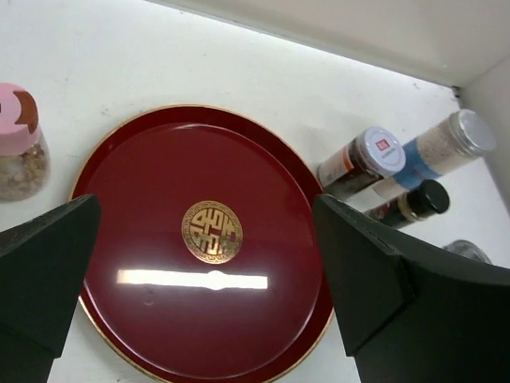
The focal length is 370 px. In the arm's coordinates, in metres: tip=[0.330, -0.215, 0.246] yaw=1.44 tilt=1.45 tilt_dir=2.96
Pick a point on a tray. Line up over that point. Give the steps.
Tray: at (158, 167)
Where the gripper would land: (113, 305)
Error right in the image ≈ 0.028 m
Error up in the image ≈ 0.148 m
Image right, in the arm's axes = (cos(yaw), sin(yaw)) = (cos(1.44), sin(1.44)) = (0.130, 0.991)
Image up, in the arm's axes = (-sin(yaw), cos(yaw)) = (-0.991, 0.130)
Move = error right * image right + error up * image up = 0.028 * (0.130, 0.991) + 0.148 * (-0.991, 0.130) = (-0.143, 0.047) m
New position = tip + move = (0.330, -0.215) + (-0.143, 0.047) = (0.187, -0.168) m
Distance to move = sqrt((-0.143)^2 + 0.047^2) = 0.151 m
Lined up before moving (within 0.02 m)? 0.151 >= 0.02, so no
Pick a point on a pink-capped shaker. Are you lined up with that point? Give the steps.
Pink-capped shaker: at (6, 139)
Where the gripper would land: (113, 305)
Error right in the image ≈ -0.107 m
Error up in the image ≈ 0.091 m
Image right, in the arm's axes = (cos(yaw), sin(yaw)) = (cos(1.44), sin(1.44)) = (0.130, 0.991)
Image up, in the arm's axes = (-sin(yaw), cos(yaw)) = (-0.991, 0.130)
Move = error right * image right + error up * image up = -0.107 * (0.130, 0.991) + 0.091 * (-0.991, 0.130) = (-0.104, -0.094) m
New position = tip + move = (0.330, -0.215) + (-0.104, -0.094) = (0.226, -0.309) m
Distance to move = sqrt((-0.104)^2 + (-0.094)^2) = 0.140 m
Lined up (within 0.02 m)? 0.140 >= 0.02, so no
